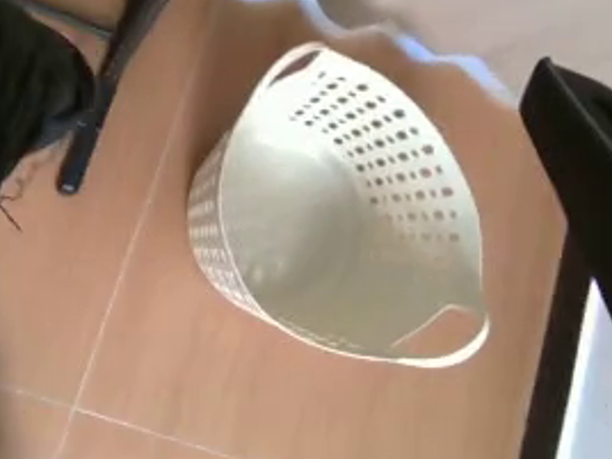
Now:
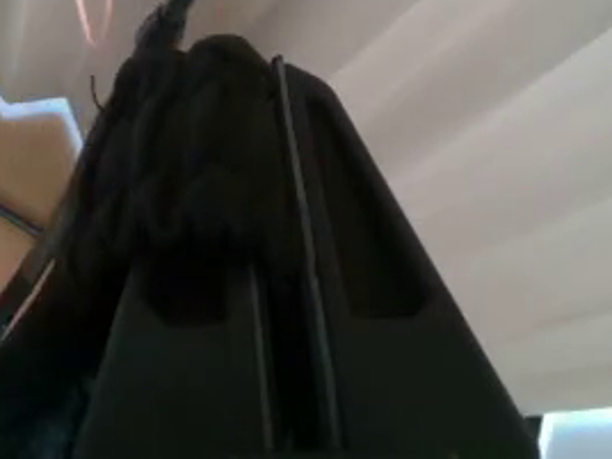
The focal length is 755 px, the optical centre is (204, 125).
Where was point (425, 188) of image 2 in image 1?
out of view
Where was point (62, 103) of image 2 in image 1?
out of view
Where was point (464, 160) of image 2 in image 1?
out of view
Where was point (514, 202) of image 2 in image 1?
out of view
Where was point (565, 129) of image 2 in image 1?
out of view
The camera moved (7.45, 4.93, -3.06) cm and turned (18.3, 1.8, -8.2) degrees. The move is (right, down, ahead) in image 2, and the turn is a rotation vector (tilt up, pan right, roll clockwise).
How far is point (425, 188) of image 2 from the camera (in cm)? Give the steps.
Same point in image 1: out of view, so can't triangulate
Depth by eye ~ 108.3 cm
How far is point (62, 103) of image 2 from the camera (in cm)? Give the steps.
Same point in image 1: out of view, so can't triangulate
Depth by eye ~ 147.4 cm
